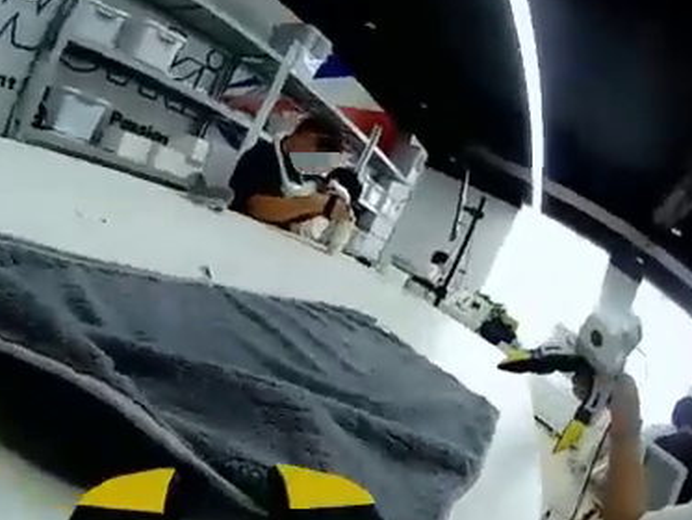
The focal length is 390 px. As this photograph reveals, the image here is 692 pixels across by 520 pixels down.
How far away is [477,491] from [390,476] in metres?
0.122

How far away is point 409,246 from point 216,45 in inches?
157.32

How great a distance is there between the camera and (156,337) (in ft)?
0.736

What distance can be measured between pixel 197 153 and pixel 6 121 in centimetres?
131.8

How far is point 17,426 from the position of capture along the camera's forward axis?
98 millimetres

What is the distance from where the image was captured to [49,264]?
21.8cm

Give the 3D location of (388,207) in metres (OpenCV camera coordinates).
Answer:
(0.598, -0.714, 5.317)

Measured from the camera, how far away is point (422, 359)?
0.603 m

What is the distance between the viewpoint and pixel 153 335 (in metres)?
0.224

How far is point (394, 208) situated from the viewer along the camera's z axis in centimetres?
540.6

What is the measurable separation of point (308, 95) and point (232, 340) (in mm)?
3269

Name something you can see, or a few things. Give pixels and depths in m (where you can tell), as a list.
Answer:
- grey towel [214, 370]
- seated person [275, 177]: 1.593 m

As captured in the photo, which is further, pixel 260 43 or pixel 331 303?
pixel 260 43

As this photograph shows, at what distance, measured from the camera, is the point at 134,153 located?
2065 mm

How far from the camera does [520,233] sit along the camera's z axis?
5703 millimetres

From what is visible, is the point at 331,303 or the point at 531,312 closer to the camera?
the point at 331,303

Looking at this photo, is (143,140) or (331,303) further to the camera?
(143,140)

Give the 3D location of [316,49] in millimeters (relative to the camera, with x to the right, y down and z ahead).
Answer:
(-139, -1691, 2842)
